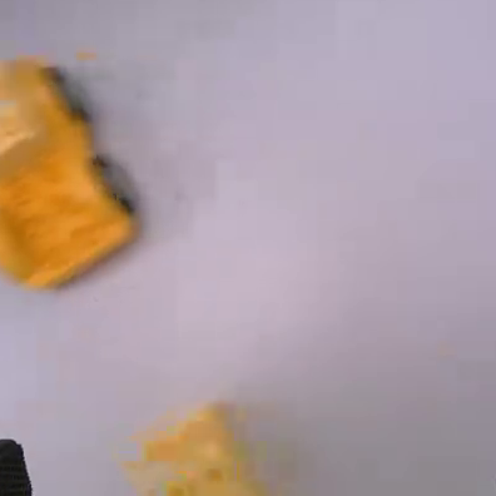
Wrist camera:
- Which way is the yellow car at (13, 129) from the hand, and how far along each of the hand's axes in centimeters? Roughly is fine. Format: JSON Use signs: + is right and up and forward.
- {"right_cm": -10, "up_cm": 4, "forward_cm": 13}
